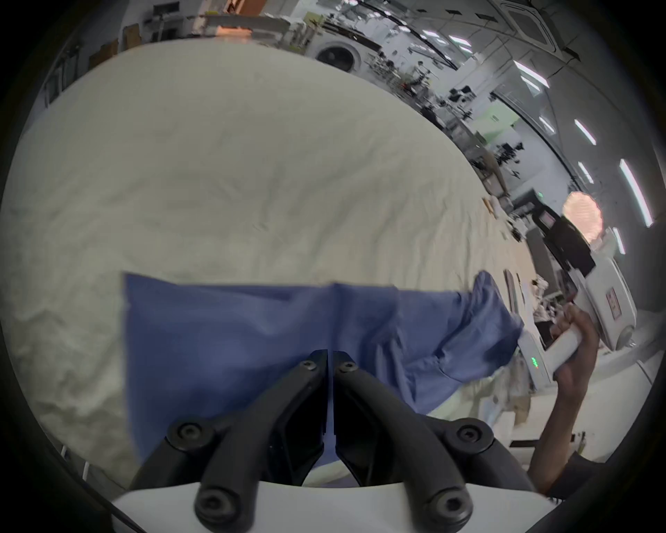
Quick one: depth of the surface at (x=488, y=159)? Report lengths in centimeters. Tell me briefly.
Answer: 160.7 cm from the camera.
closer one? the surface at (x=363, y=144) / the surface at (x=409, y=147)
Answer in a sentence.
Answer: The surface at (x=363, y=144) is closer.
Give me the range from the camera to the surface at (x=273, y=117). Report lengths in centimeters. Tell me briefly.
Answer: 19.7 cm.
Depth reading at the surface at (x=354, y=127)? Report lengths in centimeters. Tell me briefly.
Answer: 27.5 cm or so.
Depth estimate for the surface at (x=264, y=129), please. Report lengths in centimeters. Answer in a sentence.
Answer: The surface at (x=264, y=129) sits about 18.4 cm away.
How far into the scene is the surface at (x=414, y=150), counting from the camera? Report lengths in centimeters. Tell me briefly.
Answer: Estimated at 36.2 cm.
